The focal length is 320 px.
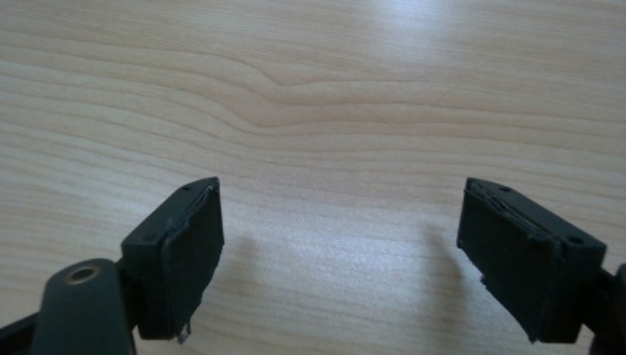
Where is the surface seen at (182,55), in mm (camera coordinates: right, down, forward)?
(-65, -61, 161)

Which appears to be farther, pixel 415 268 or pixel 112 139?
pixel 112 139

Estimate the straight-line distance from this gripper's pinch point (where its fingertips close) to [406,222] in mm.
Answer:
27

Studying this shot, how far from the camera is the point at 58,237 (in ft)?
0.382

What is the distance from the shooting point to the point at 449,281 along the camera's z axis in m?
0.105

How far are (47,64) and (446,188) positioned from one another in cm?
19.9

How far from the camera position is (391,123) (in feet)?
0.447

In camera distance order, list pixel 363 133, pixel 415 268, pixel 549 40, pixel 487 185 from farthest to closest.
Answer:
pixel 549 40 → pixel 363 133 → pixel 415 268 → pixel 487 185

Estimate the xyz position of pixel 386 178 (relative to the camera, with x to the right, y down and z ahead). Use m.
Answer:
(0.028, 0.000, 0.124)

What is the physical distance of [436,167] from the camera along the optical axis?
0.126 meters

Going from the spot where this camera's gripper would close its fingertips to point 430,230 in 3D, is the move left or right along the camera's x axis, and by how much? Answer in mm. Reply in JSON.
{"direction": "right", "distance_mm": 33}

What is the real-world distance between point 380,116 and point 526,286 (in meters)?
0.088

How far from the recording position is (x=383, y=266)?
0.354 feet

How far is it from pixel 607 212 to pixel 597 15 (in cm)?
11.4

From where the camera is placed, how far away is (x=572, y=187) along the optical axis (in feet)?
0.394

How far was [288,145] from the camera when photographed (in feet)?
0.434

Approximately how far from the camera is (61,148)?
0.446 ft

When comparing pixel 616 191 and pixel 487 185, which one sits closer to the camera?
pixel 487 185

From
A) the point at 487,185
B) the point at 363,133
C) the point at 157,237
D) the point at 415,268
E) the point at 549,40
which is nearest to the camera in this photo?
the point at 157,237

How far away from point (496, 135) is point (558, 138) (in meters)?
0.025

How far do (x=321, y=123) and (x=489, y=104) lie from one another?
2.92 inches

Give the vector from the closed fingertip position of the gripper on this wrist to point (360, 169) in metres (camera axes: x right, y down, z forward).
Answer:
(0.010, -0.010, 0.014)

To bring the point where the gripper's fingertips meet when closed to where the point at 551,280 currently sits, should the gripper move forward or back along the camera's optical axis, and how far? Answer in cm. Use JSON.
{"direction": "back", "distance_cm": 5.1}

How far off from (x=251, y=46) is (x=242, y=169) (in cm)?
7.2

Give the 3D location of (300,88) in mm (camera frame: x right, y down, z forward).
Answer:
(-5, -41, 147)

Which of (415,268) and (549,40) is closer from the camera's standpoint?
(415,268)

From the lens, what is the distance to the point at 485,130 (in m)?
0.133
